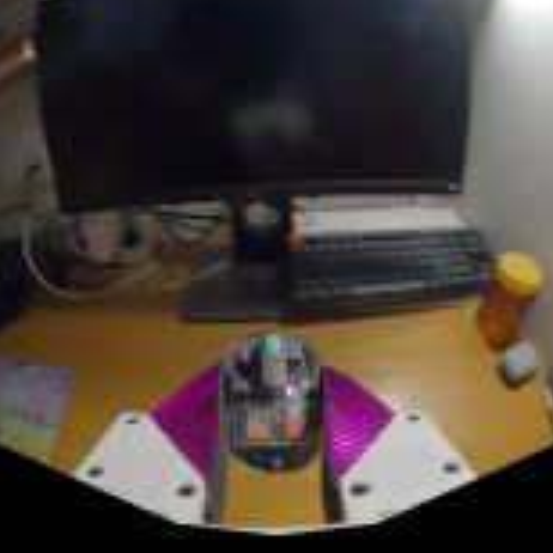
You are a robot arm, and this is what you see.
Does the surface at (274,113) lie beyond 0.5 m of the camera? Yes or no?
no
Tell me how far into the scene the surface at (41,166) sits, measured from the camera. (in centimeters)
53 cm
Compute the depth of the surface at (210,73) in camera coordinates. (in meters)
0.28 m
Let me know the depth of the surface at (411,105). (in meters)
0.30 m
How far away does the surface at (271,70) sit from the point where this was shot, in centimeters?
28 cm
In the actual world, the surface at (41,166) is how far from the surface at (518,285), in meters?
0.91 m
